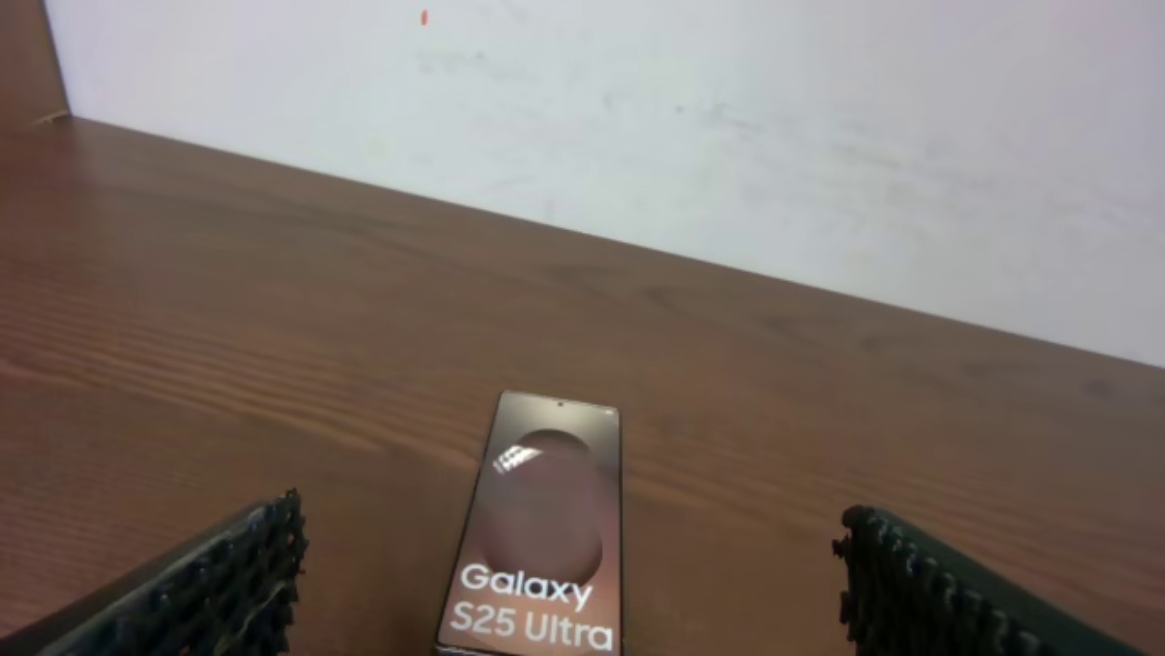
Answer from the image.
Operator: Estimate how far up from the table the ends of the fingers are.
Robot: 0.163m.
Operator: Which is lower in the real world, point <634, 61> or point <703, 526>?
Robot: Point <703, 526>.
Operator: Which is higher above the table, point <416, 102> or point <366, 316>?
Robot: Point <416, 102>.
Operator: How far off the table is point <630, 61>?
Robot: 0.169m.
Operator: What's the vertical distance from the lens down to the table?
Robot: 0.240m.
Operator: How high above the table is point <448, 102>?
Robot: 0.098m.
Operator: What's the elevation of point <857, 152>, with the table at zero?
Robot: 0.141m.
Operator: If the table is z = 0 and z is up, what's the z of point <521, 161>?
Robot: 0.058m.
